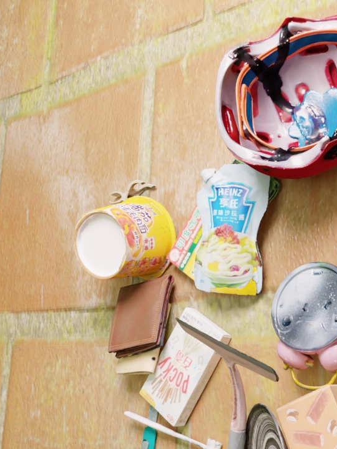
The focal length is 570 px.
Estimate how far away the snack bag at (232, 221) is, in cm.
83.8
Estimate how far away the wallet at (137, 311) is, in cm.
89.9
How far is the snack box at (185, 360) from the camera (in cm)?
86.3
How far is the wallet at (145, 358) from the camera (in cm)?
91.0
